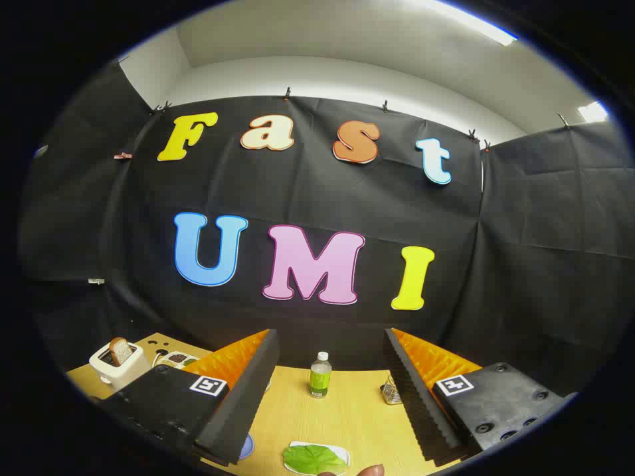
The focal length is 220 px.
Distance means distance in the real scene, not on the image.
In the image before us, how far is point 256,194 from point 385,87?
1.155m

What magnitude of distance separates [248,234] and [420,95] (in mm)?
1443

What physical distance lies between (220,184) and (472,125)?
1550 mm

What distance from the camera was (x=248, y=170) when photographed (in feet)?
2.752

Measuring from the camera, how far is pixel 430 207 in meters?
0.848

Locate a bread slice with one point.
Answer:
[119, 350]

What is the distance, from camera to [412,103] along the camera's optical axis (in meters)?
1.013

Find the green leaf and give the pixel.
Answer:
(311, 459)

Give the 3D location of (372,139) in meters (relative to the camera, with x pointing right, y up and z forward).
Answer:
(0.249, 0.534, 0.905)

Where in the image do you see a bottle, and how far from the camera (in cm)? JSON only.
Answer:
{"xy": [320, 375], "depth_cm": 49.2}

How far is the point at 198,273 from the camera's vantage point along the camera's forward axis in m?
0.785

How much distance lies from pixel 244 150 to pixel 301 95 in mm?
572

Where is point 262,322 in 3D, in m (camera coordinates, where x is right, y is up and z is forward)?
(-0.220, -0.372, 0.772)

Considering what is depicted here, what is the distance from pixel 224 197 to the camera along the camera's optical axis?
82.1 centimetres

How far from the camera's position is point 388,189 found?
85.4 cm

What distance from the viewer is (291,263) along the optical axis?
0.796 m

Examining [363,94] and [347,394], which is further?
[363,94]

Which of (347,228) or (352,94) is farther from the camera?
(352,94)

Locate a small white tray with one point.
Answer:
[340,451]

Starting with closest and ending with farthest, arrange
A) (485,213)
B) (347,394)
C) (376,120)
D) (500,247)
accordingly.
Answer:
(347,394) < (500,247) < (485,213) < (376,120)

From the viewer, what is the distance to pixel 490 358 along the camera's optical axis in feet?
1.670

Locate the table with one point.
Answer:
(343, 417)
